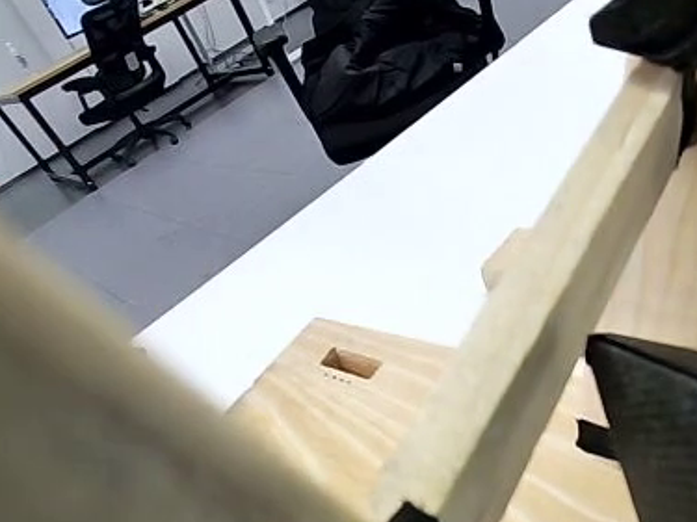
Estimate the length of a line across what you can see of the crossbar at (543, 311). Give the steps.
Physical size ≈ 1.8 cm
Edge pixels: (485, 283), (587, 333)
Size in the image = √((587 - 485)² + (333 - 283)²) = 114 px
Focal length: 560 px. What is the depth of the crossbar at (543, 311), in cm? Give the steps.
Depth = focal length × physical size / size in the image = 560 × 1.8 / 114 = 8.8 cm
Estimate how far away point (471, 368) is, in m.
0.08
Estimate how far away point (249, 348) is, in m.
0.40
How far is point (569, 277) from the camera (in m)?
0.08
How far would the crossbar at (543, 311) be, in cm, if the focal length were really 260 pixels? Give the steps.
Depth = focal length × physical size / size in the image = 260 × 1.8 / 114 = 4.1 cm
